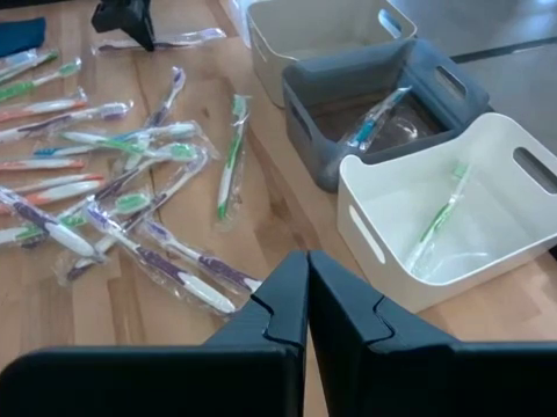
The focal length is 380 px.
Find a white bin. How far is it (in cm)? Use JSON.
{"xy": [515, 216], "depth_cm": 38.8}
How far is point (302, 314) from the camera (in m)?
0.068
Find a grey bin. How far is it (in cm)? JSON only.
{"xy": [338, 85], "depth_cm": 45.5}
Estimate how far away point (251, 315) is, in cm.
6.6
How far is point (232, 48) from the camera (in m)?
0.578
